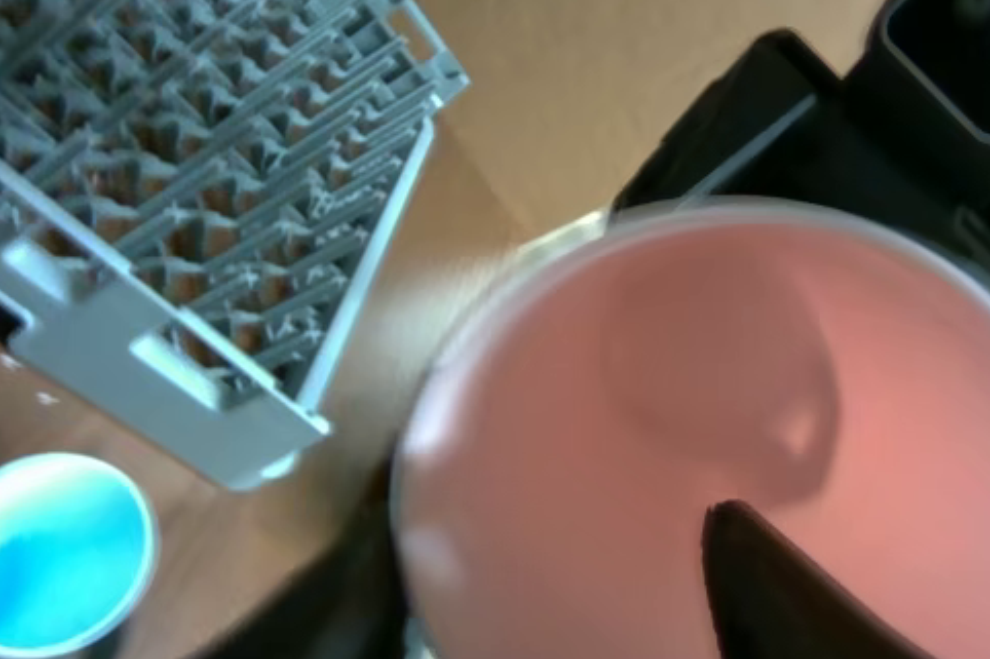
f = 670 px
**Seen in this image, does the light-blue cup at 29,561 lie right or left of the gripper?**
Left

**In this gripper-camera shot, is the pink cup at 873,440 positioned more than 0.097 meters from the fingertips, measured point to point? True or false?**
False

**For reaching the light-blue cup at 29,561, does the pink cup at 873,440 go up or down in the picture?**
Down

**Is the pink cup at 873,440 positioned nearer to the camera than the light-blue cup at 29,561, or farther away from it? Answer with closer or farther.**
Closer

